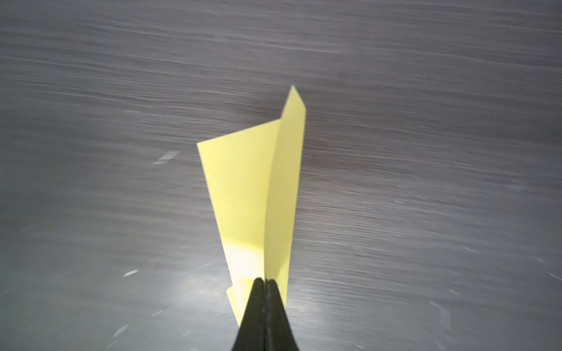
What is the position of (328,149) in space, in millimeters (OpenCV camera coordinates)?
(59, -25, 197)

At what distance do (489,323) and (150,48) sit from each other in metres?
0.424

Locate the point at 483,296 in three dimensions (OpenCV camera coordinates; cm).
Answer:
(20.7, 10.8, 19.1)

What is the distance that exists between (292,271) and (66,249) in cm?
24.1

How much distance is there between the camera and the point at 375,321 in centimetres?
19.5

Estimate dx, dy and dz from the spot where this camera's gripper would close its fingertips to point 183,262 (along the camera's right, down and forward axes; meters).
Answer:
(-0.088, 0.033, 0.110)

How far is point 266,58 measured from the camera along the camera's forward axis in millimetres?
200

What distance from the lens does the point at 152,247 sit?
0.674ft

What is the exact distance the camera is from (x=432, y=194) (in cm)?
19.3

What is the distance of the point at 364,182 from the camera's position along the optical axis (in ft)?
0.642

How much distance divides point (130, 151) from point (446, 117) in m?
0.319

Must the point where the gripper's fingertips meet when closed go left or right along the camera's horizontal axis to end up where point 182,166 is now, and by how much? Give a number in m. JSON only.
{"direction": "left", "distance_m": 0.089}

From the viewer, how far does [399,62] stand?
0.639ft

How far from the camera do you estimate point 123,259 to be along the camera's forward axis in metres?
0.207

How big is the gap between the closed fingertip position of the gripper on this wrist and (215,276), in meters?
0.129

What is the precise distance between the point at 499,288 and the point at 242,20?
1.161 ft

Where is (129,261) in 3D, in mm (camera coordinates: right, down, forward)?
(-146, 84, 207)

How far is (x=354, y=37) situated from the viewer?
0.197 meters

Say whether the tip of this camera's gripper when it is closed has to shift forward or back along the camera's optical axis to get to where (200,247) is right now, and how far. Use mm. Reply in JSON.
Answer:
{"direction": "forward", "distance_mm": 109}

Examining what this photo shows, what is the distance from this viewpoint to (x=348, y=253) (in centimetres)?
19.6

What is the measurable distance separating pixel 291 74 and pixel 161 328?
0.280 m

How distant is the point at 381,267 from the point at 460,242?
7.9 cm
